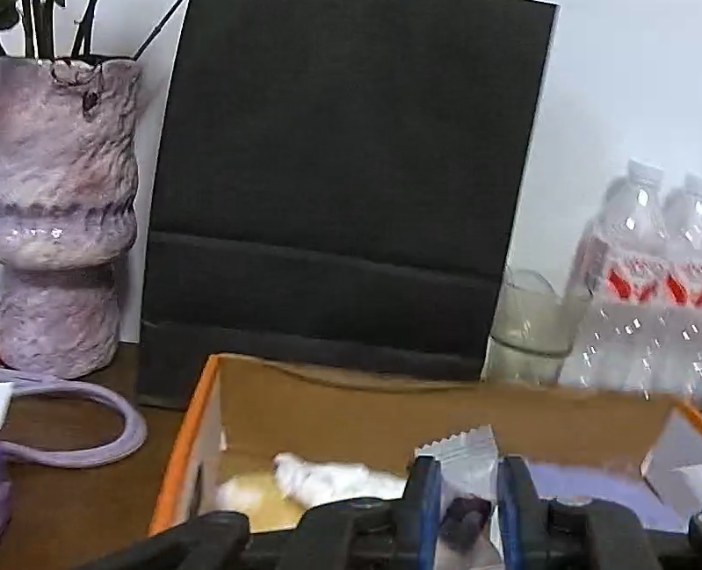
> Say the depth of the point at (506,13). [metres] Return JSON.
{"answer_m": 0.415}
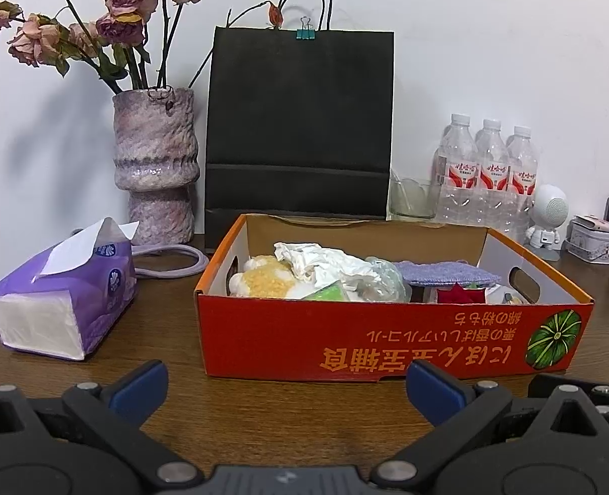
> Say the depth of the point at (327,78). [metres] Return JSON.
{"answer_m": 0.479}
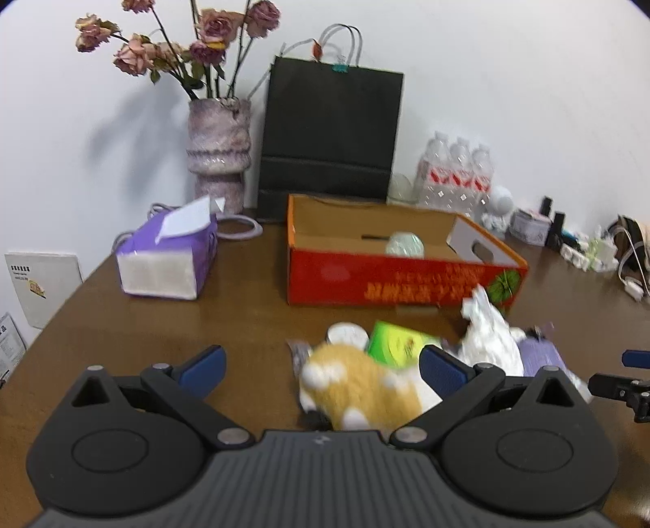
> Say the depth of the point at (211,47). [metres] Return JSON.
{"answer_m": 0.348}
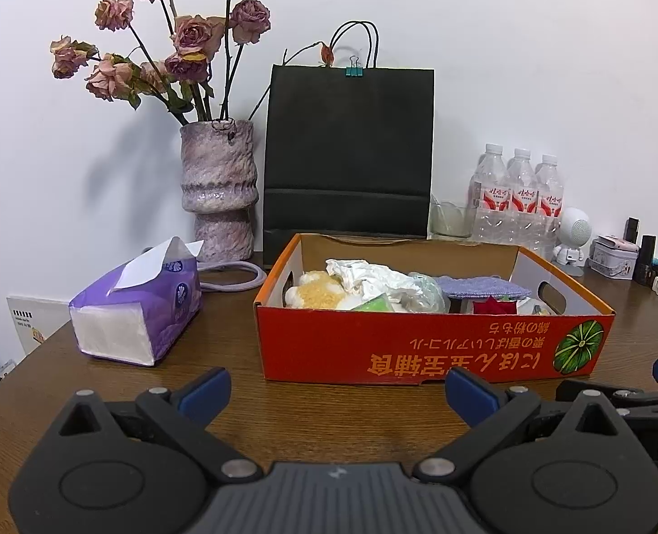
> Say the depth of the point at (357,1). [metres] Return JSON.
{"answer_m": 0.495}
